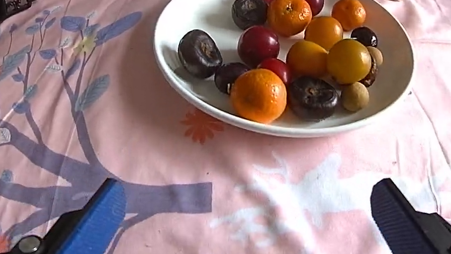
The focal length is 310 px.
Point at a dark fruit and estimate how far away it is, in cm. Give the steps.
Pixel: (197, 51)
Edges: (185, 34), (212, 74)
Size in pixels = √((212 − 185)² + (74 − 34)²) = 48 px
True size ≈ 4.2 cm
Depth = focal length × true size / size in pixels = 310 × 4.2 / 48 = 27.1 cm
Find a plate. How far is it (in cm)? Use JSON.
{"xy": [203, 6], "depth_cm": 34.0}
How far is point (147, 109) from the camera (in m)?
0.253
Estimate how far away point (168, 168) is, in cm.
21.9
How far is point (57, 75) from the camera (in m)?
0.283
